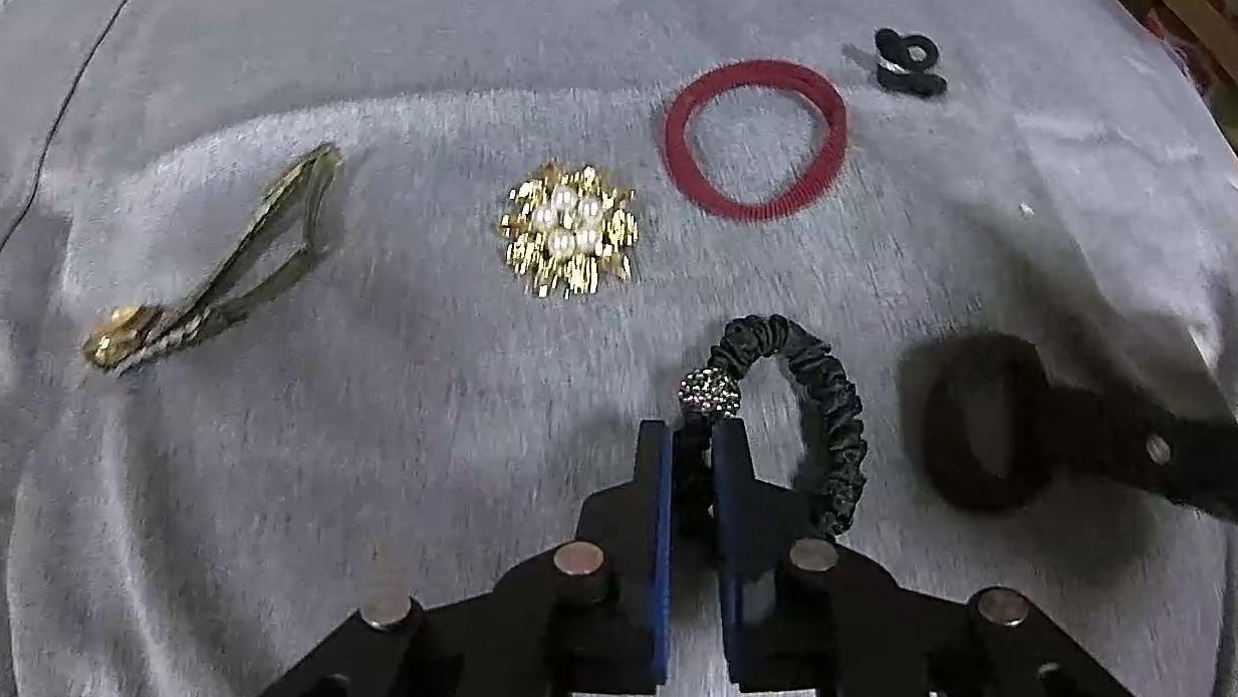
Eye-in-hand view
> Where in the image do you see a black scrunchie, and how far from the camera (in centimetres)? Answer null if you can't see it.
828,405, 14 cm
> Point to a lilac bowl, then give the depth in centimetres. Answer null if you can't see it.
null
